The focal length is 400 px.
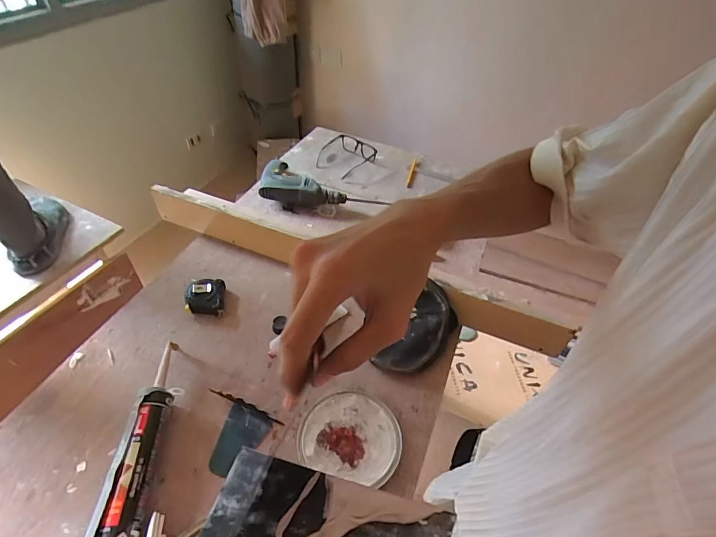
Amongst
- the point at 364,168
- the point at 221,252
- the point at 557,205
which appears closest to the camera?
the point at 557,205

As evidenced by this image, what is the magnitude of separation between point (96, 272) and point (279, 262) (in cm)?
56.1

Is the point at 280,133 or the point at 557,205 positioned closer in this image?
the point at 557,205

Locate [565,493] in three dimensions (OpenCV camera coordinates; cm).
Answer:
(15.1, 16.4, 29.3)

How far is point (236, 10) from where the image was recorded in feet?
5.708

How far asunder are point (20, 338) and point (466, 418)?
128.9 centimetres

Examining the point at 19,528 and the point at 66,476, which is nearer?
the point at 19,528

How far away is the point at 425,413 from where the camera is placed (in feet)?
2.048

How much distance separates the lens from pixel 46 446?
582 mm

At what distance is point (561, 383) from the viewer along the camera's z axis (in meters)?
0.325

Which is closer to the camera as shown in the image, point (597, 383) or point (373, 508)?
point (373, 508)

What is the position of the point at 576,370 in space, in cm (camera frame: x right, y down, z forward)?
(16.8, 7.8, 30.9)

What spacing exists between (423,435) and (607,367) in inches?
15.42

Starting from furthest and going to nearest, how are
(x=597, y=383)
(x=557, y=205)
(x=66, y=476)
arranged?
(x=66, y=476)
(x=557, y=205)
(x=597, y=383)

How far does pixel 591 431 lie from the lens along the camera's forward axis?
28.0 cm

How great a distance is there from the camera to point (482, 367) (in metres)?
1.510

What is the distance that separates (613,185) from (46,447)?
2.525ft

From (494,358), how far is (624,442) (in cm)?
133.2

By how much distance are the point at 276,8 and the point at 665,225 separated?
1.804 m

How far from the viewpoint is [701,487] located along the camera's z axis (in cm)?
18.6

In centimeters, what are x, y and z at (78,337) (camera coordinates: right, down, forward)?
(-72.8, 18.0, 104.6)

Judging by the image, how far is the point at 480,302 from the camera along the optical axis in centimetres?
72.2

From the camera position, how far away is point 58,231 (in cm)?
103.8
